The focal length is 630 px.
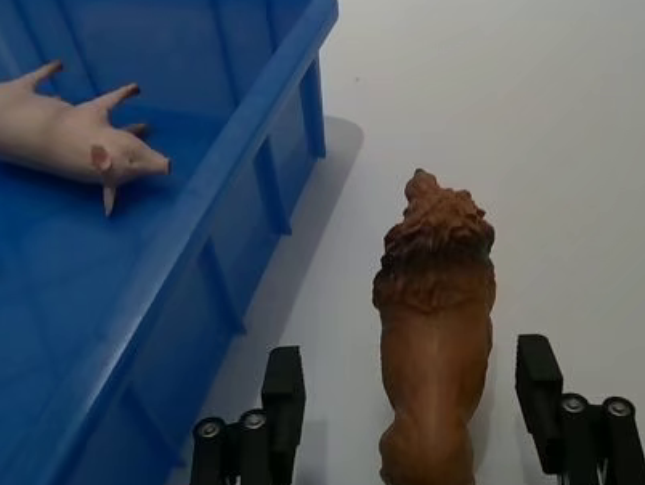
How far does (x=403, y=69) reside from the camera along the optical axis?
0.325m

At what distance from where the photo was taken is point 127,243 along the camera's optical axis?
25.8 centimetres

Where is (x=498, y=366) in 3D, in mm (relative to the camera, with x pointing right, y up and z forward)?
(60, -42, 212)

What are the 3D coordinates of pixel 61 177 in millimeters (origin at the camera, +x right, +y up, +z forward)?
(-107, 27, 273)

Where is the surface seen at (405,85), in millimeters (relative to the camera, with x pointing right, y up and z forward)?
(42, 80, 316)

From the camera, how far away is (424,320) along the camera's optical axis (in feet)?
0.533

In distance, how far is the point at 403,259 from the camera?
16.6 cm

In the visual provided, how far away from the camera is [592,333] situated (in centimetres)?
21.6

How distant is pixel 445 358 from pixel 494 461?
5.5 centimetres

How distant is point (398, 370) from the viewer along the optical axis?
16.1 centimetres

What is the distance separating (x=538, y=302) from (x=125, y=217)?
0.547 ft

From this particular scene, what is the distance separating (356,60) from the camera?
0.333m

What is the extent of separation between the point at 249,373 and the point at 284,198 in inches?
2.70

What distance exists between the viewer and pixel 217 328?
0.209 m

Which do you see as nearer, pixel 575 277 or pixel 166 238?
pixel 166 238

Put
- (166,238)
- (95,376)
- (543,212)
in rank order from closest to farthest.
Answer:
1. (95,376)
2. (166,238)
3. (543,212)

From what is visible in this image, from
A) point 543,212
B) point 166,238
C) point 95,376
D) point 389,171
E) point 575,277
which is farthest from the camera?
point 389,171

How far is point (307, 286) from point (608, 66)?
0.667 feet

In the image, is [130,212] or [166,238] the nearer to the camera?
[166,238]

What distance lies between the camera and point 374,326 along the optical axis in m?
0.227

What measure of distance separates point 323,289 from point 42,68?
16.7 cm

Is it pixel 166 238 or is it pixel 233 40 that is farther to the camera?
pixel 233 40

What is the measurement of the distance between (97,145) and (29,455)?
0.497 feet
